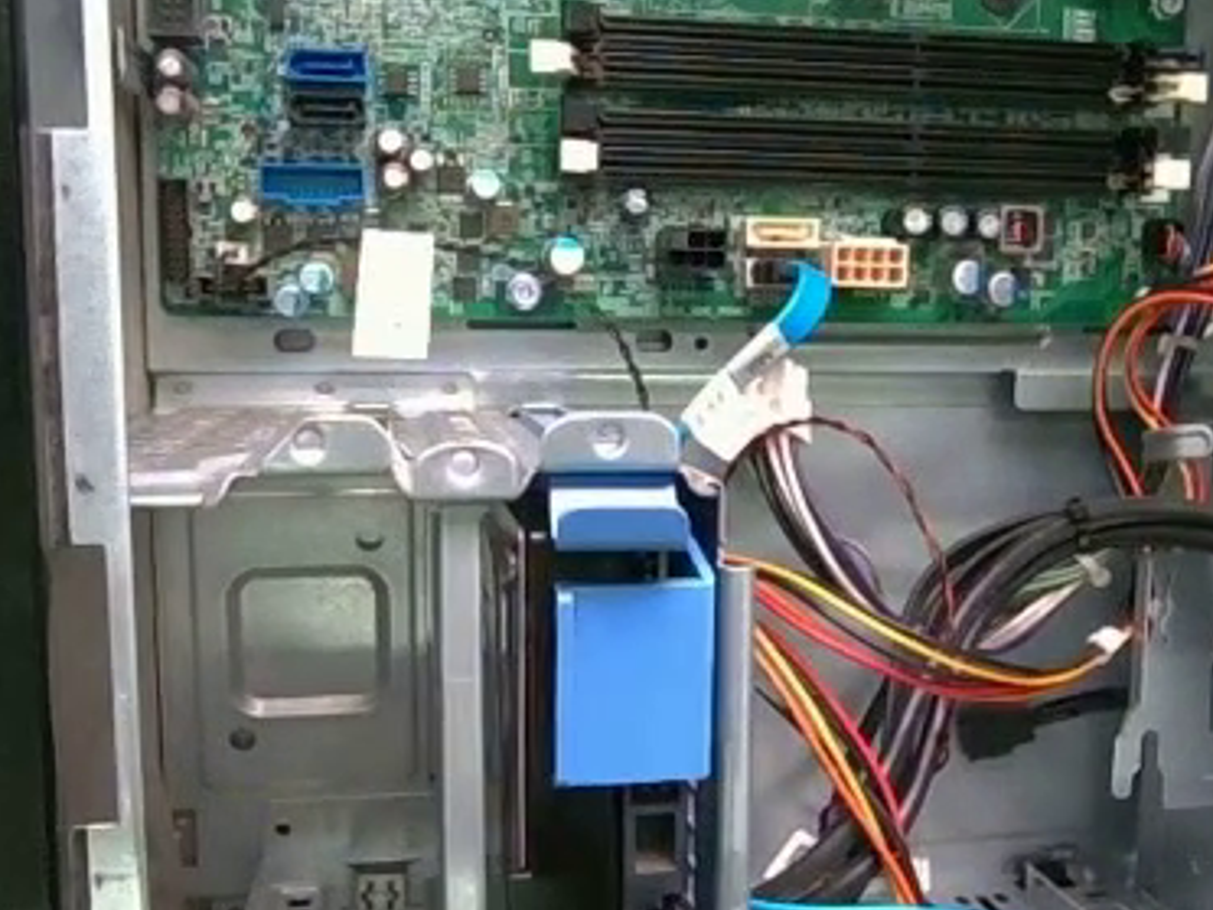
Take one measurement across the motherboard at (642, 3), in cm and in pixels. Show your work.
Real span ~ 24.2 cm
Endpoints: (141, 3), (1185, 3)
Span in pixels = 1185 - 141 = 1044 px
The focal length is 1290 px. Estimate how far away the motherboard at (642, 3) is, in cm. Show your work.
Distance = focal length * real span / span in pixels = 1290 * 24.2 / 1044 = 29.9 cm
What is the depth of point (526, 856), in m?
0.169
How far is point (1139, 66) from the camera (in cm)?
30.1
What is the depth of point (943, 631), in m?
0.283
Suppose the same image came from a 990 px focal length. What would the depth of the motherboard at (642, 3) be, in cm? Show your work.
Distance = focal length * real span / span in pixels = 990 * 24.2 / 1044 = 22.9 cm
